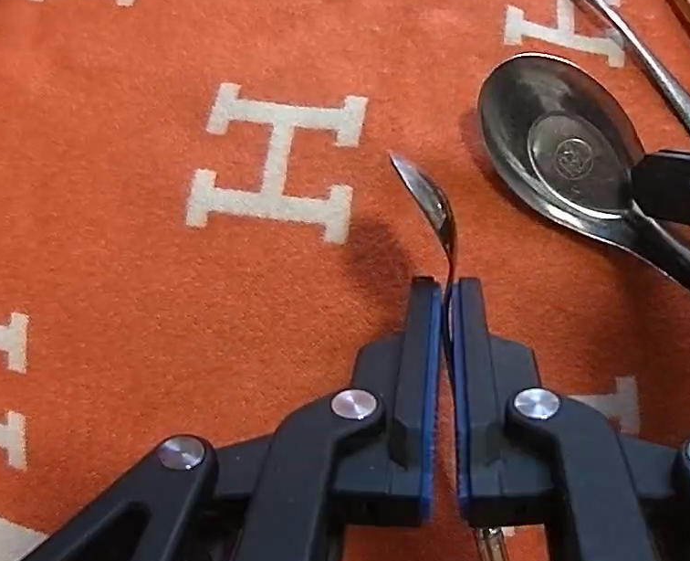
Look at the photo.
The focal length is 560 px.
* **pixel column 641, row 386 depth estimate:** 15 cm
* **pixel column 185, row 140 depth:** 16 cm
* **Euclidean distance the orange blanket at pixel column 144, row 133 to pixel column 528, row 475:** 14 cm
